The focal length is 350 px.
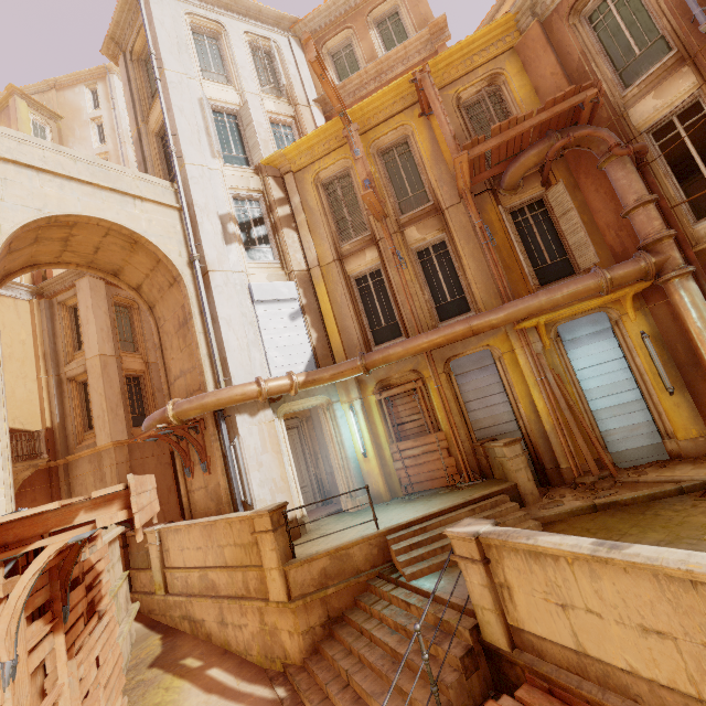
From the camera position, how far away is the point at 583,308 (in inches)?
355

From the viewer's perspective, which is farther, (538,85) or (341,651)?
(538,85)

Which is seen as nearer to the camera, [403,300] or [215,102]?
[403,300]

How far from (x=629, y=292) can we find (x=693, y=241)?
172cm

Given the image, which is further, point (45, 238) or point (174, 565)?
point (174, 565)

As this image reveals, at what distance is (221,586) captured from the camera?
868cm

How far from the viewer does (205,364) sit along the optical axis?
995 centimetres

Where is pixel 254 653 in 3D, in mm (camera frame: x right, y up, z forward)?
(-2228, -6783, 7965)

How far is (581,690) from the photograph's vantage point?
379cm

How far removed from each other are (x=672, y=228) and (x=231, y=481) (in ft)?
40.1

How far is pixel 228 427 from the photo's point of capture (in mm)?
9695

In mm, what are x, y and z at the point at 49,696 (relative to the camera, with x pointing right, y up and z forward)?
(-3841, -4342, 4461)

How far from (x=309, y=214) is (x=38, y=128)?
34185 millimetres

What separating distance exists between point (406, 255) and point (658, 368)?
23.7 feet

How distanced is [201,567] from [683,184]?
763 inches

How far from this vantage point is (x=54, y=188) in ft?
28.4

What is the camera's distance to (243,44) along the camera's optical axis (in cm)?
1434

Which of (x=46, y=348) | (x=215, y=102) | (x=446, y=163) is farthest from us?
(x=46, y=348)

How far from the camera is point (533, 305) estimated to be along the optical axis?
344 inches

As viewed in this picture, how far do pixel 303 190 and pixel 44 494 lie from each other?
650 inches

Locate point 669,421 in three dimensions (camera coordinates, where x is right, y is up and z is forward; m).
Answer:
(7.64, -1.67, 8.53)

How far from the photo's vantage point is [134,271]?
11.1 metres

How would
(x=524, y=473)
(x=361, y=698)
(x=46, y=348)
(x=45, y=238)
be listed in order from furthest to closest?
(x=46, y=348) > (x=45, y=238) > (x=524, y=473) > (x=361, y=698)
